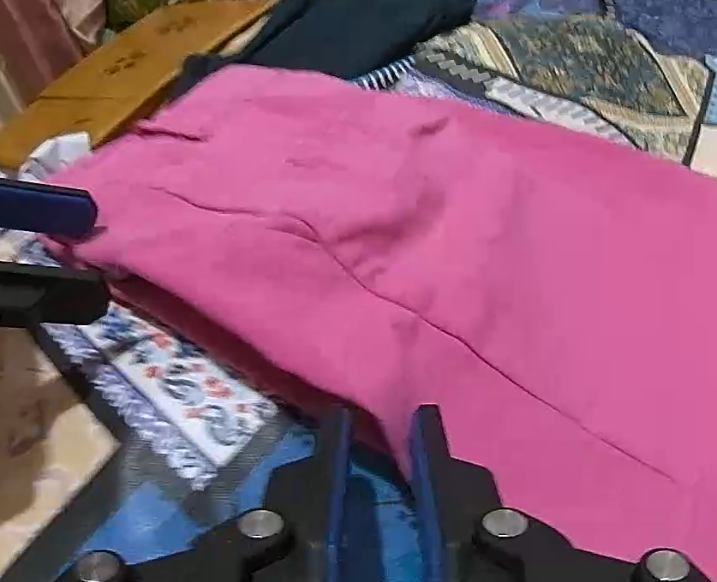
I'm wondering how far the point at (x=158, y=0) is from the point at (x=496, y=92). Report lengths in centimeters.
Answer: My estimate is 161.3cm.
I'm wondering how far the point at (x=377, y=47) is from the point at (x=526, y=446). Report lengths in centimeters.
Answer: My estimate is 37.4cm.
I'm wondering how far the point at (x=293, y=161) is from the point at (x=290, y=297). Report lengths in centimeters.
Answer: My estimate is 8.2cm.
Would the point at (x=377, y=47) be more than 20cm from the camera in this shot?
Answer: Yes
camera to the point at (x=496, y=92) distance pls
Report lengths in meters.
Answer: The point at (x=496, y=92) sits about 0.364m away.
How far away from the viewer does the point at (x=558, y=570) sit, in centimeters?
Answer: Estimated at 6.4cm.
